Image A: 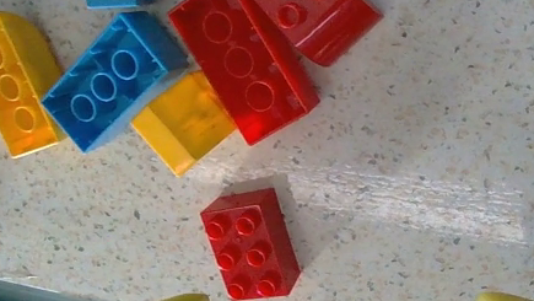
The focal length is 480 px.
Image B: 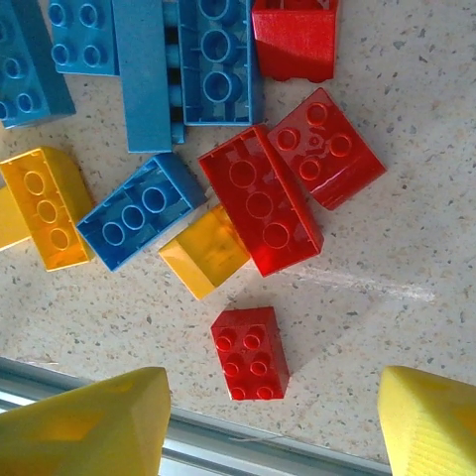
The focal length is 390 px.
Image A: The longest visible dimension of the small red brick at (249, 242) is 5 centimeters.
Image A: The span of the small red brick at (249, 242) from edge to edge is 4 centimeters.
